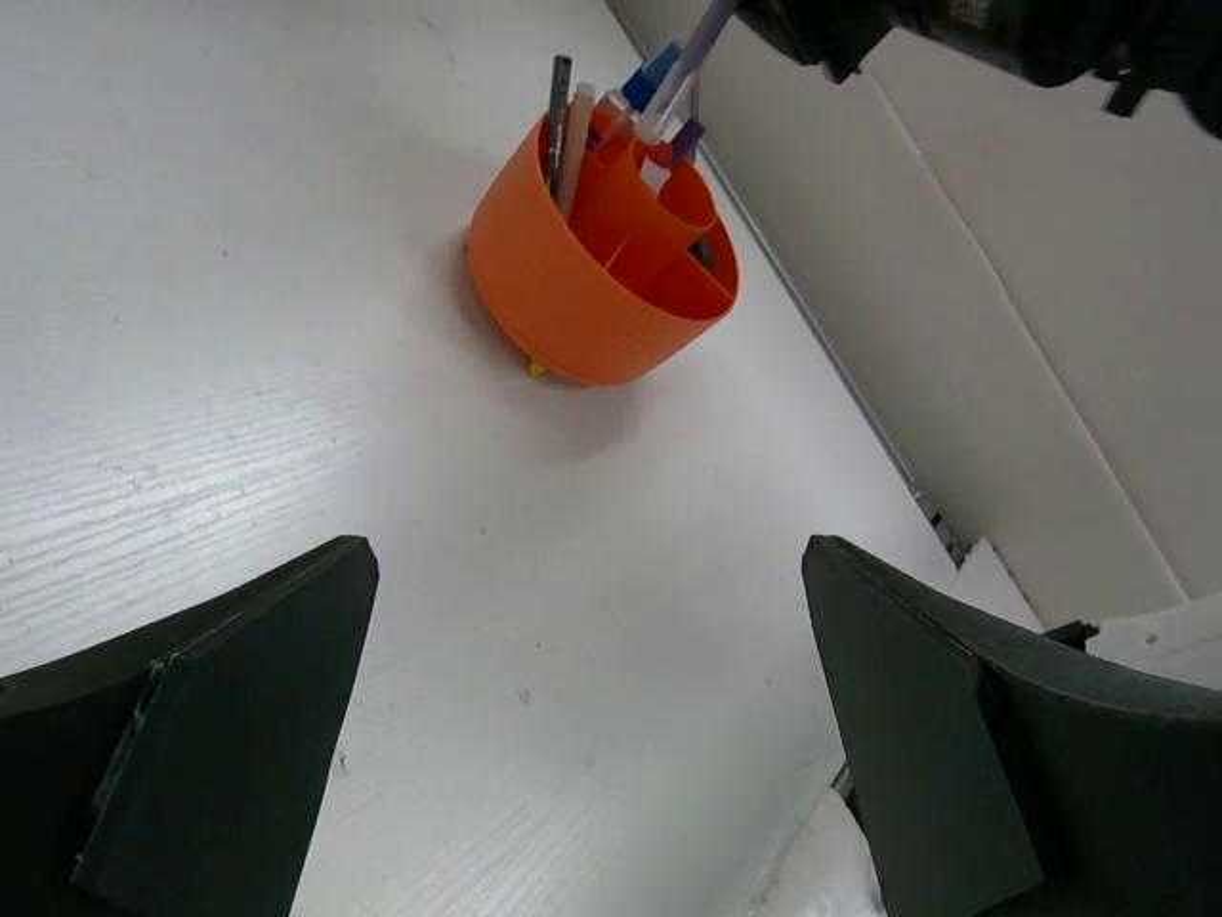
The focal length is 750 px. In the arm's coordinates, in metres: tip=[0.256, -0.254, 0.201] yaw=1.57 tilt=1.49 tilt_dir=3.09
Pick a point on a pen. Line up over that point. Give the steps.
Pen: at (562, 67)
Going straight down, the gripper lands at: (288, 742)
Offset right in the picture ≈ 0.025 m
Offset up in the picture ≈ 0.312 m
Picture right, in the arm's axes = (cos(yaw), sin(yaw)) = (cos(1.57), sin(1.57)) = (0.001, 1.000)
Picture up, in the arm's axes = (-sin(yaw), cos(yaw)) = (-1.000, 0.001)
Move = offset right × picture right + offset up × picture up = 0.025 × (0.001, 1.000) + 0.312 × (-1.000, 0.001) = (-0.312, 0.025) m
New position = tip + move = (0.256, -0.254) + (-0.312, 0.025) = (-0.056, -0.229) m
Distance to move = √((-0.312)² + 0.025²) = 0.313 m
Lined up before moving (within 0.02 m)? 0.313 ≥ 0.02, so no
